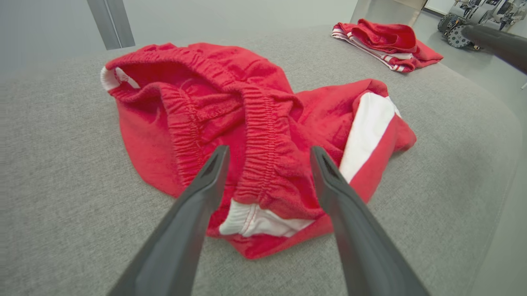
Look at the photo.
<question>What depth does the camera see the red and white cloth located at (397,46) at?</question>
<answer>About 34.8 cm</answer>
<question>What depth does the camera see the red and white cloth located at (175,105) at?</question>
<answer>About 12.8 cm</answer>
